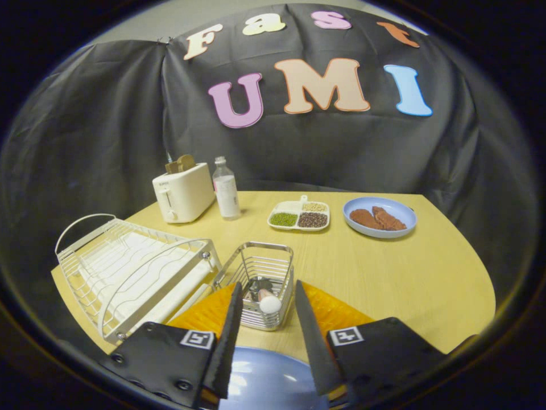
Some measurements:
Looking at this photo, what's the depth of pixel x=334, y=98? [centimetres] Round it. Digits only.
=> 60
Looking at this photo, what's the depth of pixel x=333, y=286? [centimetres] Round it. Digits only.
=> 26
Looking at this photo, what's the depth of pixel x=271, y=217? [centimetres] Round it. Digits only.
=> 49
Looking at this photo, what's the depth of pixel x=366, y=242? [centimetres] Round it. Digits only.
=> 35
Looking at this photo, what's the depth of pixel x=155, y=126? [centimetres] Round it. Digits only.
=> 84
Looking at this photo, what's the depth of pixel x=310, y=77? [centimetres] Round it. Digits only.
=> 58
